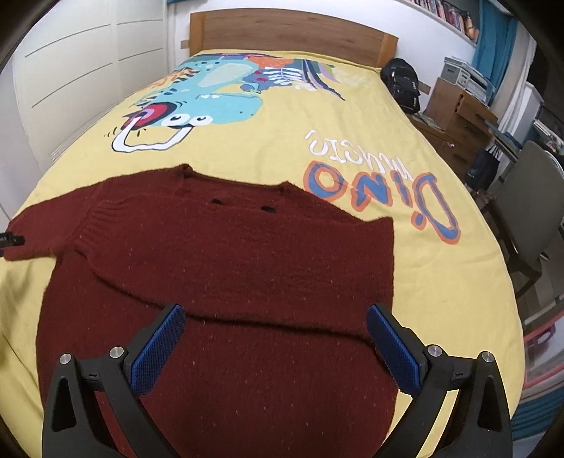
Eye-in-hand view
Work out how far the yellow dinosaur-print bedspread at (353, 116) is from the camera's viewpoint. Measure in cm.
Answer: Approximately 64.0 centimeters.
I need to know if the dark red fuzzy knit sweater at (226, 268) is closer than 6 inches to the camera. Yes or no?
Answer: No.
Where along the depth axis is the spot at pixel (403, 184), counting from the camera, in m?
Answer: Approximately 0.412 meters.
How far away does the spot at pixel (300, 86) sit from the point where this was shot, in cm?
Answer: Approximately 80.7 centimeters.
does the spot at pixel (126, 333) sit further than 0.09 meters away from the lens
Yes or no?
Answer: Yes.
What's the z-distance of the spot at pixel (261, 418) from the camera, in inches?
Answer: Approximately 6.3 inches.
